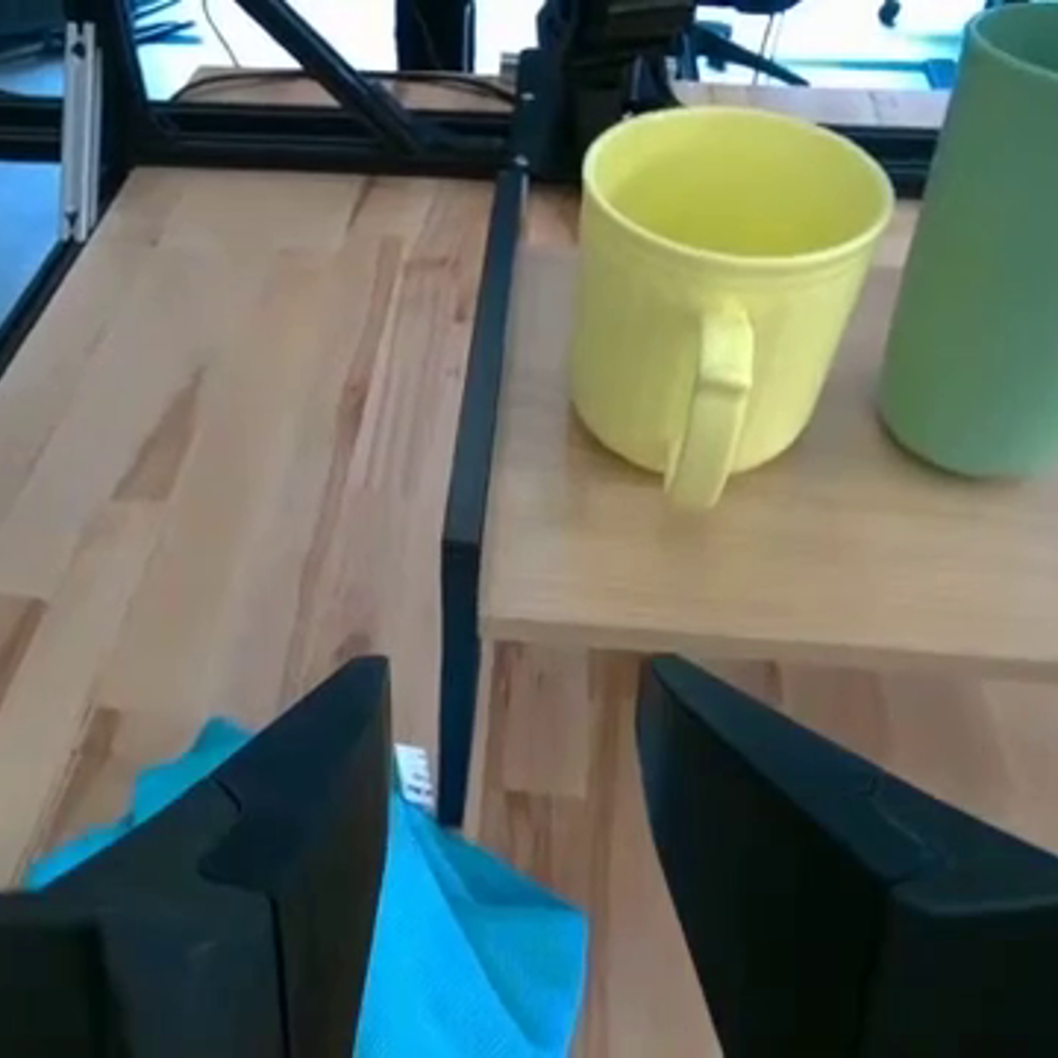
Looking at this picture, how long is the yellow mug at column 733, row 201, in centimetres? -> It measures roughly 11.3 centimetres.
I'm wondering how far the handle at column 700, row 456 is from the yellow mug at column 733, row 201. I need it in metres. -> 0.102 metres or so.
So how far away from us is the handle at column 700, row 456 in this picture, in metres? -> The depth is 0.257 metres.
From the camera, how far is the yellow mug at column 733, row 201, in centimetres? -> Looks like 30.6 centimetres.
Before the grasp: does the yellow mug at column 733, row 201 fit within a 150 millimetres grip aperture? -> yes
